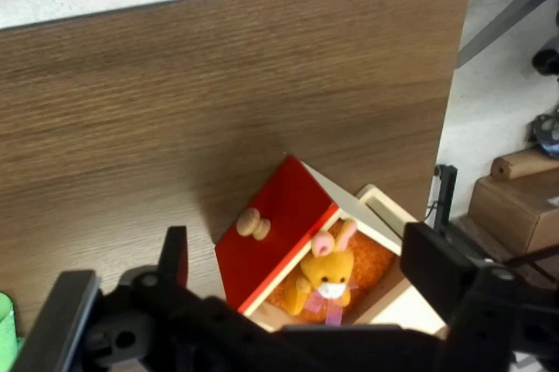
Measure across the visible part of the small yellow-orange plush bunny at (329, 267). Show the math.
Physical size ≈ 3.8 cm
Edges: (298, 265), (351, 269)
Apparent size = √((351 − 298)² + (269 − 265)²) = 53 px
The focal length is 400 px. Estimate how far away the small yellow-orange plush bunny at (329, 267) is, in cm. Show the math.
Depth = focal length × physical size / apparent size = 400 × 3.8 / 53 = 28.7 cm
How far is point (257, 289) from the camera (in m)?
0.29
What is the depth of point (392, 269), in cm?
33.8
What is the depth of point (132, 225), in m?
0.36
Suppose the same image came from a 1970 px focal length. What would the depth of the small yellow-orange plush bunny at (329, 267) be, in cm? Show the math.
Depth = focal length × physical size / apparent size = 1970 × 3.8 / 53 = 141.2 cm
